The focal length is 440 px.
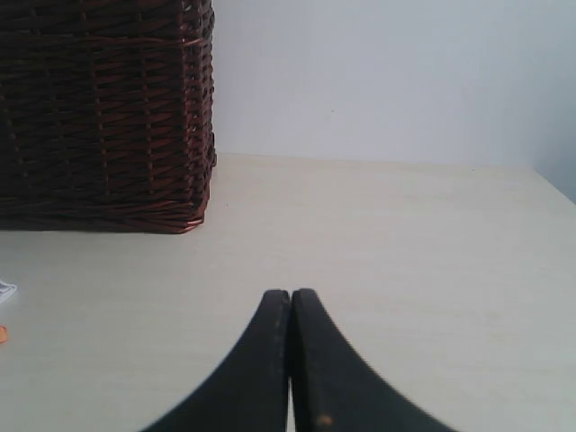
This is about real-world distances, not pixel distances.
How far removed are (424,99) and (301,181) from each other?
219 millimetres

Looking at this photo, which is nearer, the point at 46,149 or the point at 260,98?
the point at 46,149

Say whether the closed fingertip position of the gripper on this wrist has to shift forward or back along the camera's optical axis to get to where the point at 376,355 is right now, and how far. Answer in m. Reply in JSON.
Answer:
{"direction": "forward", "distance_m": 0.245}

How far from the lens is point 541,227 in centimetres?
57.3

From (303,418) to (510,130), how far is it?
70.9 cm

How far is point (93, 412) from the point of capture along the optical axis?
0.304m

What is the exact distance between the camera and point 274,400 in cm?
6.8

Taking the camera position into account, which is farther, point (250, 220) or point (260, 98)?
point (260, 98)

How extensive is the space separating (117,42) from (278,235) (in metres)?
0.255

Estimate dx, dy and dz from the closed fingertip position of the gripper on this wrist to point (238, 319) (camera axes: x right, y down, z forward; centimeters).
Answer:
(-4.2, 7.3, 26.9)

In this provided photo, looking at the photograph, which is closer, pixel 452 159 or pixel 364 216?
pixel 364 216

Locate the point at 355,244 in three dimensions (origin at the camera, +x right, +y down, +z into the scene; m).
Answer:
(0.078, 0.051, 0.506)

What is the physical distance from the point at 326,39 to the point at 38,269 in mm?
445

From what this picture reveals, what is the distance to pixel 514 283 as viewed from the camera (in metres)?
0.463

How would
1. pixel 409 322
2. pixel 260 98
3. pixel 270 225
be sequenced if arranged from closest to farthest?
pixel 409 322 → pixel 270 225 → pixel 260 98

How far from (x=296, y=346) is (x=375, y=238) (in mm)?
438

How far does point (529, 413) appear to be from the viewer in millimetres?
328

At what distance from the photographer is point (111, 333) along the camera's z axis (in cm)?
36.5

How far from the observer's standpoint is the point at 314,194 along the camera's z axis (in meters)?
0.605

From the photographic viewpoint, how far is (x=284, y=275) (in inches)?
17.57

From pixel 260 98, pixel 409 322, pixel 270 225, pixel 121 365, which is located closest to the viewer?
pixel 121 365

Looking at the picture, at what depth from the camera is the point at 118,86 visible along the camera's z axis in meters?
0.416

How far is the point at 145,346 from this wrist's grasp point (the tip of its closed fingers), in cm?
27.5

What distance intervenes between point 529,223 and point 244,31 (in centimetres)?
45.2

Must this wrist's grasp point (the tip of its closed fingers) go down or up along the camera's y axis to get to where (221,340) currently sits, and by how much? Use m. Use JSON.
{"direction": "down", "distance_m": 0.085}

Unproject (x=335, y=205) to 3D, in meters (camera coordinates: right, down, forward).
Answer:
(0.064, 0.008, 0.581)

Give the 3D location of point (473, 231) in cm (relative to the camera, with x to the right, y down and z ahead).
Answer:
(23.1, 4.0, 55.1)
